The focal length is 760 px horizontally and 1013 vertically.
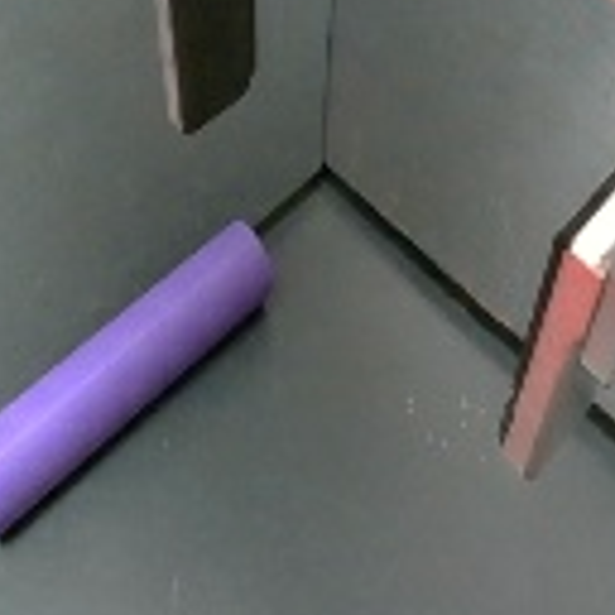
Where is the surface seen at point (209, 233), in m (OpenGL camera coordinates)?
(-0.049, 0.027, -0.378)

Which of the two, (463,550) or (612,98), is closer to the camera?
(463,550)

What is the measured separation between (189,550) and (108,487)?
0.144 feet

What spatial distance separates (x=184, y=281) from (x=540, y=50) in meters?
0.184

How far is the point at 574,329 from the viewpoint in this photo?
0.338 feet

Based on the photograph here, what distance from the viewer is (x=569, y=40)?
35.3 cm

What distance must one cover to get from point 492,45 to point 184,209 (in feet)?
0.526

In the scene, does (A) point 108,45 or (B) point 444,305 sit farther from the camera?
(B) point 444,305

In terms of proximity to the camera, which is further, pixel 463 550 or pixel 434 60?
pixel 434 60

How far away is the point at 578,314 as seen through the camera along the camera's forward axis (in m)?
0.102

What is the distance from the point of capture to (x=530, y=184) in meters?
0.356

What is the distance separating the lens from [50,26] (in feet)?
1.111

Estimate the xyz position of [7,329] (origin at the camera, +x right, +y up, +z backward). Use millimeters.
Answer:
(-131, -7, -327)

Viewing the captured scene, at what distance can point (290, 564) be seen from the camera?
30.5 centimetres

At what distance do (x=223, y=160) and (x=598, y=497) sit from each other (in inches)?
8.41

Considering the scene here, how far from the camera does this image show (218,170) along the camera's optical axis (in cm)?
38.1

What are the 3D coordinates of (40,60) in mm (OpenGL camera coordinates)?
(-117, 81, -336)

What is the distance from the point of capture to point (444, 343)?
36.5 centimetres

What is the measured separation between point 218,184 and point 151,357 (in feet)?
0.278

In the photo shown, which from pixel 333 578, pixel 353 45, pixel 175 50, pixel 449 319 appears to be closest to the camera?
pixel 175 50

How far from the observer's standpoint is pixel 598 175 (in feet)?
1.122

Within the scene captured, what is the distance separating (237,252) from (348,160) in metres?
0.087

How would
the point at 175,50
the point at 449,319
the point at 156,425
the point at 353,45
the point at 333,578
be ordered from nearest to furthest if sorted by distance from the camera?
the point at 175,50 → the point at 333,578 → the point at 156,425 → the point at 449,319 → the point at 353,45
